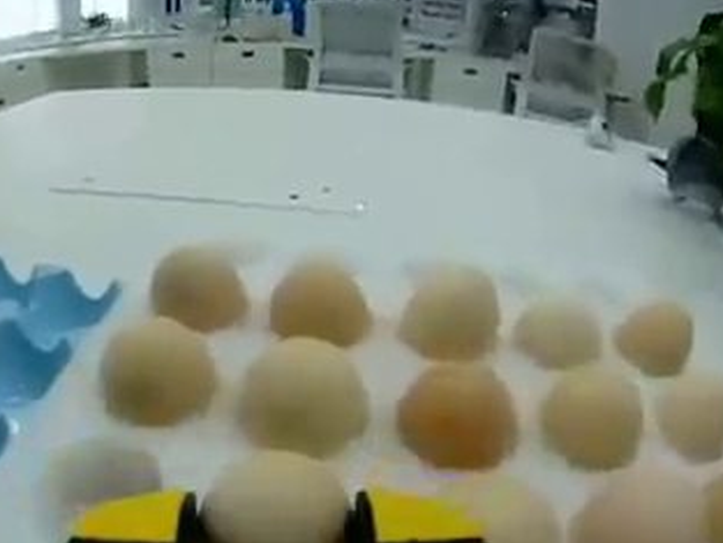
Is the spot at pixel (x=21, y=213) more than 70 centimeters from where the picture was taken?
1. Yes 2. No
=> 2
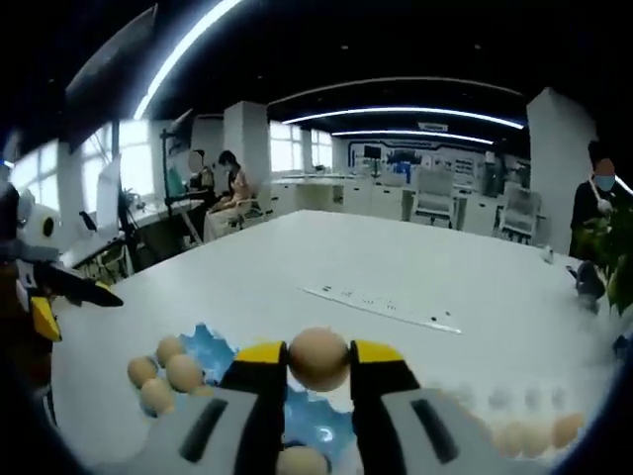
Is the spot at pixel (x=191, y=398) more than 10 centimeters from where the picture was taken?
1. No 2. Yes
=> 1
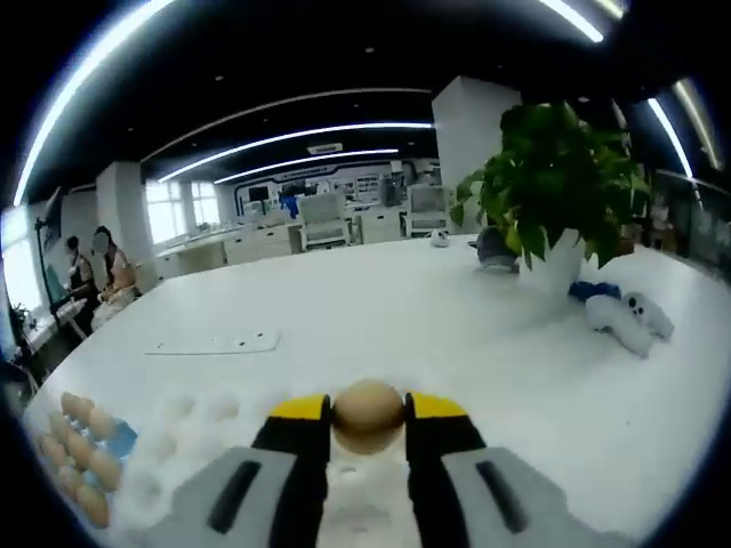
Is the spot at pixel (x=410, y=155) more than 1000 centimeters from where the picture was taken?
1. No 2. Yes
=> 1
